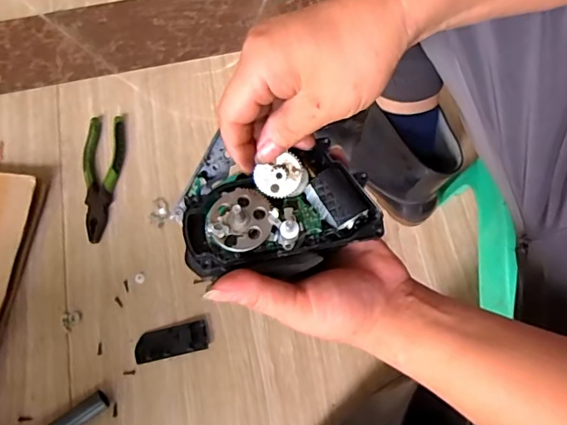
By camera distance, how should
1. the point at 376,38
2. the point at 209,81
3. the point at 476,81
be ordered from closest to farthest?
1. the point at 376,38
2. the point at 476,81
3. the point at 209,81

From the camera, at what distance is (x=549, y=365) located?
0.253 metres

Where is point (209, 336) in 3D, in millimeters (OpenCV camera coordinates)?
(-99, 167, 654)

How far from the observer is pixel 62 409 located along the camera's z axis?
64.4 centimetres

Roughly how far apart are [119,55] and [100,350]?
47.8 centimetres

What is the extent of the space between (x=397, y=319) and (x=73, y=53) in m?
0.753

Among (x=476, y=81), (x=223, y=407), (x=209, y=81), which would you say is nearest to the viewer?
(x=476, y=81)

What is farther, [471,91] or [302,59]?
[471,91]

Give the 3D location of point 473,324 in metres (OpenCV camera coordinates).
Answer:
(0.116, 0.069, 0.286)

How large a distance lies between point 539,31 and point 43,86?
0.741m

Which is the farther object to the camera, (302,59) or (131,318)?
(131,318)

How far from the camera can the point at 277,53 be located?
0.257m

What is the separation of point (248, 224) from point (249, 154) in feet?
0.148

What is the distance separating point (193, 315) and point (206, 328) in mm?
26

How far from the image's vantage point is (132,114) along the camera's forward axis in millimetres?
772

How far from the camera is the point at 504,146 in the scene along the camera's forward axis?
0.379 metres

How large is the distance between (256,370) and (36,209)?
0.398 metres

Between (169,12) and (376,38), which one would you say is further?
(169,12)

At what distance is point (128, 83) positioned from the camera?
2.617ft

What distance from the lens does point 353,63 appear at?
0.257m

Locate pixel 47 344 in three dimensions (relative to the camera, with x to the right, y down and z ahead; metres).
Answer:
(-0.319, 0.179, 0.670)

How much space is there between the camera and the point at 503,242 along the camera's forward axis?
467 mm

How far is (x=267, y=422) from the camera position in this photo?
2.050 feet
